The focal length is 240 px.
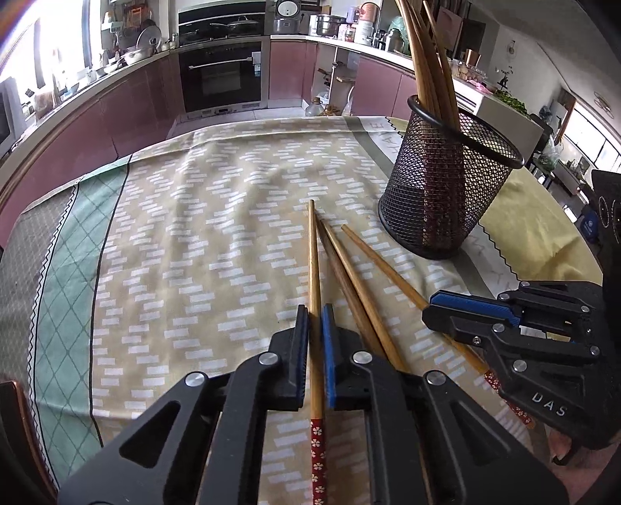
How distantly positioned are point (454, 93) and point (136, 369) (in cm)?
28.9

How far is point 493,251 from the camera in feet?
0.597

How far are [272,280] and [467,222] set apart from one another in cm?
13.9

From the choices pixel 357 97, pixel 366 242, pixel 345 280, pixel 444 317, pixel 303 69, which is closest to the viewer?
pixel 444 317

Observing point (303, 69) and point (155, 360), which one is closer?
point (155, 360)

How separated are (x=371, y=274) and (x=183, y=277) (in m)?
0.125

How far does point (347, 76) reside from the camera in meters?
1.319

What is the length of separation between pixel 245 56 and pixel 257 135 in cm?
214.6

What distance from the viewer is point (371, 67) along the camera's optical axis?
94.2cm

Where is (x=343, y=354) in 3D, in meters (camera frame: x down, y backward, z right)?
(0.041, -0.087, 0.012)

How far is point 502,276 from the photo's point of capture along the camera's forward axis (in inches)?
6.47

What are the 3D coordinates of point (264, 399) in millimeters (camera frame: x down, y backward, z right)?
(49, -67, -16)

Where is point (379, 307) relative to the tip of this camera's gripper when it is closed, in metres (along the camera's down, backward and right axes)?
(0.000, -0.012, 0.041)

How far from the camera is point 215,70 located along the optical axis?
1.566 meters

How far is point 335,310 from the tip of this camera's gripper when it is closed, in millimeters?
15

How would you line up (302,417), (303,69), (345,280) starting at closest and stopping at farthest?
(302,417) < (345,280) < (303,69)

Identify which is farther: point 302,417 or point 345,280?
point 345,280

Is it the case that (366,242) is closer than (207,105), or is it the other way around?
(366,242)

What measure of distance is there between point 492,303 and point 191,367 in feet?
0.571

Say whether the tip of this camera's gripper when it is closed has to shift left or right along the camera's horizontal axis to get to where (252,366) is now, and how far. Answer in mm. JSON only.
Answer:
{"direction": "left", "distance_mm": 21}

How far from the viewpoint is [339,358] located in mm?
83

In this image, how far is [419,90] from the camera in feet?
0.417

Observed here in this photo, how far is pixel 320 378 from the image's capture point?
108 mm

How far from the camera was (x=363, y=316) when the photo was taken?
0.441ft

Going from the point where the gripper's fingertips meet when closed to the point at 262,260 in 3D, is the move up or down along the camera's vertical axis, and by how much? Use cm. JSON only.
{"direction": "up", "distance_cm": 2.9}

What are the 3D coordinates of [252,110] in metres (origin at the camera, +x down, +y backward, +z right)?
(-1.389, -2.025, -0.608)

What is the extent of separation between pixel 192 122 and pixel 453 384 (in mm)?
2491
